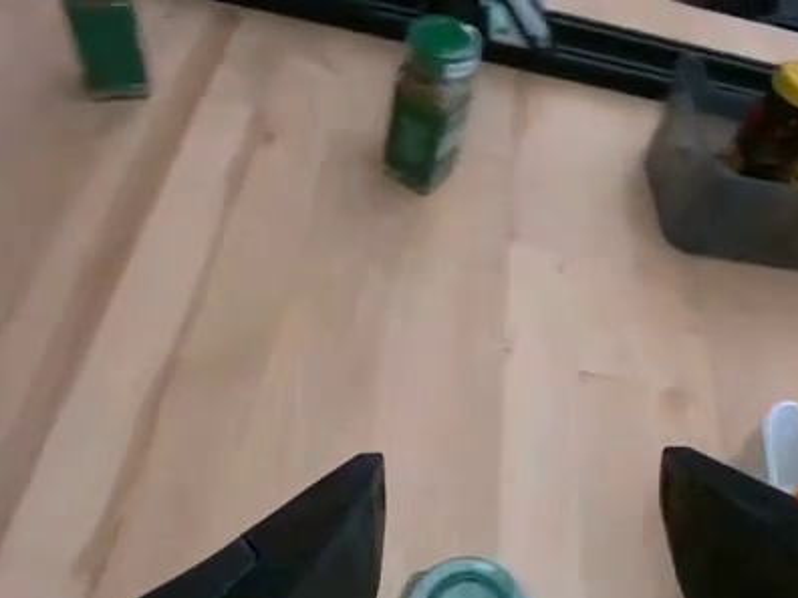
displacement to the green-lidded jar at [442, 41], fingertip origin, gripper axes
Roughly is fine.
18 millimetres left, 100 millimetres up and 340 millimetres forward
